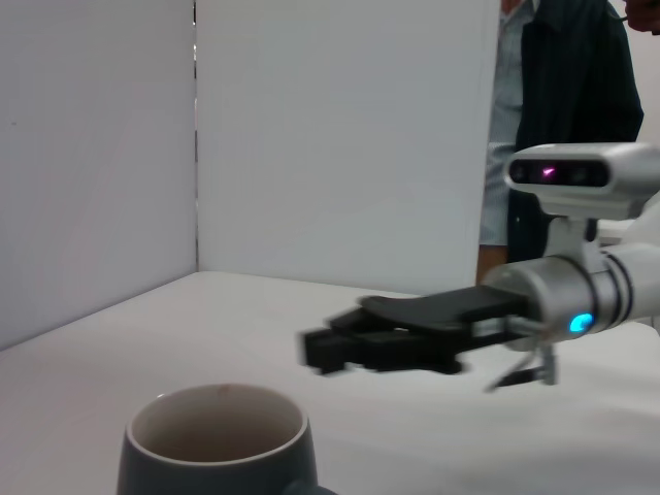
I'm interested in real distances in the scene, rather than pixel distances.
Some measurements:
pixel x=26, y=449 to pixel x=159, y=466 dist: 22.3 cm
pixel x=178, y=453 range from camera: 30.6 cm
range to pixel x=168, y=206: 86.4 cm
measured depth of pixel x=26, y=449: 42.5 cm
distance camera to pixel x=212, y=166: 92.4 cm
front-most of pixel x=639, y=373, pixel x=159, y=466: Pixel x=159, y=466
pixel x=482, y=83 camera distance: 78.7 cm
